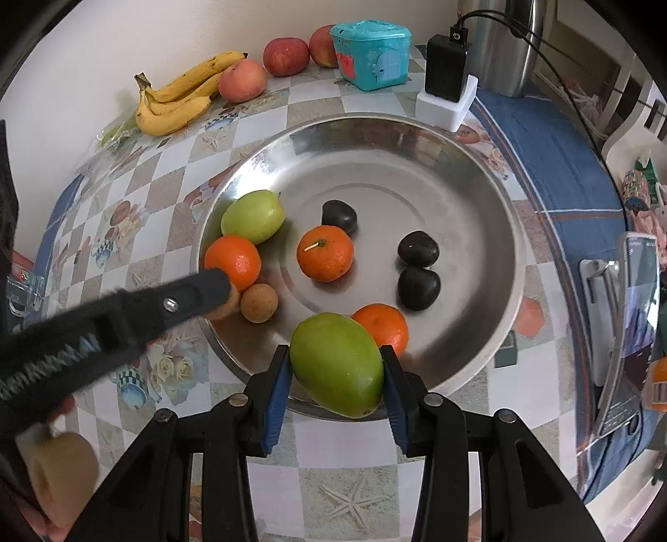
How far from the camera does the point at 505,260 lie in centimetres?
14.0

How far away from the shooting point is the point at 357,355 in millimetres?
93

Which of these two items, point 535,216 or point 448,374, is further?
point 535,216

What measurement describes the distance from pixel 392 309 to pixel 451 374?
50mm

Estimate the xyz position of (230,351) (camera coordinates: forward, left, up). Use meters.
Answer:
(0.146, 0.063, -0.040)

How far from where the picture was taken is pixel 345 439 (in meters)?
0.147

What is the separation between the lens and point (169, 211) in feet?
0.784

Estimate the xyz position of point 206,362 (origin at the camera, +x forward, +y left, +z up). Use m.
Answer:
(0.178, 0.099, -0.059)

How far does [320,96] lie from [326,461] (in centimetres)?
37.7

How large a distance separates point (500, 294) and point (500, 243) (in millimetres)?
38

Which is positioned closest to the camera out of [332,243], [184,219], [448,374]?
[448,374]

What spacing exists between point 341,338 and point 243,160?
18.3 centimetres

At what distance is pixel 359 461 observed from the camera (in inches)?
5.52

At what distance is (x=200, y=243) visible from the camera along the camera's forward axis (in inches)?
6.89

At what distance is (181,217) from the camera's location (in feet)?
0.759

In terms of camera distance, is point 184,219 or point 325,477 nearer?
point 325,477

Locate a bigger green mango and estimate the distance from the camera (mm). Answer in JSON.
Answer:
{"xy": [337, 365], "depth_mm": 91}

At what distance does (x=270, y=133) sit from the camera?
24.6 centimetres
